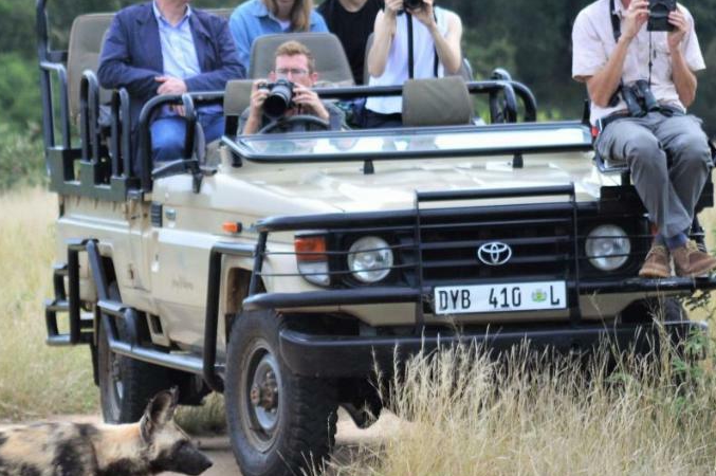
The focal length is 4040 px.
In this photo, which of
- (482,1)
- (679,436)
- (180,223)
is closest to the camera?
(679,436)

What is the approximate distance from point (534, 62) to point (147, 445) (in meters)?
57.0

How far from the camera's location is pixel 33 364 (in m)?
22.3

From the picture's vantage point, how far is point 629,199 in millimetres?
15720

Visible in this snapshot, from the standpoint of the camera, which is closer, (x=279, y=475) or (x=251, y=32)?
(x=279, y=475)

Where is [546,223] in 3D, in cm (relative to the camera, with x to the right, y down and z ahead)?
(72, -5, 1553)

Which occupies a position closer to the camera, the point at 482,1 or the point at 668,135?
the point at 668,135

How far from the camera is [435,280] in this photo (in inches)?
600

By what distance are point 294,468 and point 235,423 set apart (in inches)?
33.7

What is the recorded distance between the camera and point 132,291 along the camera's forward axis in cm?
1897

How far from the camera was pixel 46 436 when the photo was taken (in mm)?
12801

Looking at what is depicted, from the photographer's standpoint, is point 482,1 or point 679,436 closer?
point 679,436

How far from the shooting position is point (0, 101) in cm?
7159

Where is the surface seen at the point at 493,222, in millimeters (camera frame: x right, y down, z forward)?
(511, -58, 15279)

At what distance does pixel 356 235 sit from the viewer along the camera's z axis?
50.2 feet

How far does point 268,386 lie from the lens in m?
16.1

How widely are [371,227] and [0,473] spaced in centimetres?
281

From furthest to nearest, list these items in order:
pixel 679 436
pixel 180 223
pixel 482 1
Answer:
pixel 482 1 > pixel 180 223 > pixel 679 436

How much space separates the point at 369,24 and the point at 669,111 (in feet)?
13.5

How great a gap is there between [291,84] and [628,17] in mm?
1896

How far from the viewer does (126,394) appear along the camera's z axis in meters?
19.4

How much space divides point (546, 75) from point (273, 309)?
181 ft

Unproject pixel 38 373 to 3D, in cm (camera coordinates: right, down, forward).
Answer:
(-176, 75, 2217)
